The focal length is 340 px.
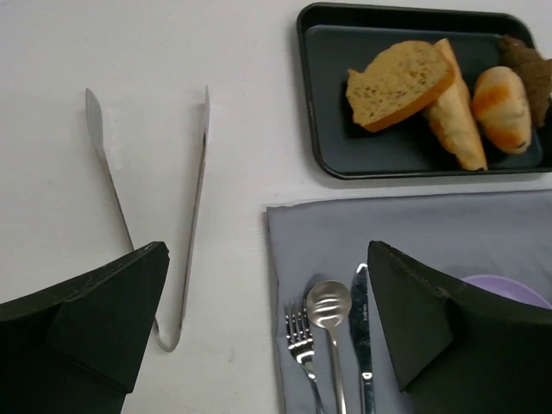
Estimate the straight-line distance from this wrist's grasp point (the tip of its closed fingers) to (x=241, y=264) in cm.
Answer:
20.7

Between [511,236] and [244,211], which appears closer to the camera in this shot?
[244,211]

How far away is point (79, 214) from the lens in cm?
33.8

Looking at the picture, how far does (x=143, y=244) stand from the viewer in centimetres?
34.1

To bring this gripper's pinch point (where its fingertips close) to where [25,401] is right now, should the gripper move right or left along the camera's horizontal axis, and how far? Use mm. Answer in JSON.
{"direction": "left", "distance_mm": 48}

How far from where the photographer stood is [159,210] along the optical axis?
13.85 inches

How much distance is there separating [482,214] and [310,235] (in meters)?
0.216

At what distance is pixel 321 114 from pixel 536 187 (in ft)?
0.975

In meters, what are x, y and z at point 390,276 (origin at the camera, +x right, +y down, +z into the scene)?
(0.040, 0.023, 0.122)

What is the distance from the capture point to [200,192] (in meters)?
0.363

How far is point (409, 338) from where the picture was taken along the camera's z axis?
0.104m

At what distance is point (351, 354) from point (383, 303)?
24.3 cm

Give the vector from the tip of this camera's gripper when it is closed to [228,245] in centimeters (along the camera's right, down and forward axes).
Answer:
(-4.7, 1.9, 20.4)

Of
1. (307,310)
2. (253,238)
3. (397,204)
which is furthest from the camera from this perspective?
(397,204)

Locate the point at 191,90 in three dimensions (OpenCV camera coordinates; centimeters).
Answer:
(-10.1, -14.1, 39.3)

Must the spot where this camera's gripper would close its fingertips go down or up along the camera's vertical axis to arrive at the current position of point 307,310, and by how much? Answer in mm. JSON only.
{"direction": "down", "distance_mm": 82}

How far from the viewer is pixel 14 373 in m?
0.066

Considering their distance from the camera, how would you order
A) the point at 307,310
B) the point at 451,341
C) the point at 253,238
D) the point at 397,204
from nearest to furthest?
the point at 451,341 < the point at 307,310 < the point at 253,238 < the point at 397,204

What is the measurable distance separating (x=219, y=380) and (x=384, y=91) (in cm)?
35.2

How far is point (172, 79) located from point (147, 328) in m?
0.339

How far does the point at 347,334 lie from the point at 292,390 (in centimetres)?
7.7

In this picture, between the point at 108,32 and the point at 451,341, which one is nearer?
the point at 451,341

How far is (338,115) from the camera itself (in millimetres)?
416

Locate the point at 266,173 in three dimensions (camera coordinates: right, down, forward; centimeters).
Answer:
(-1.4, -4.3, 38.1)

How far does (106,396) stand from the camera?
0.324ft

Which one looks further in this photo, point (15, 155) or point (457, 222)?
point (457, 222)

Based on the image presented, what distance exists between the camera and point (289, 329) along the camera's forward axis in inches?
13.20
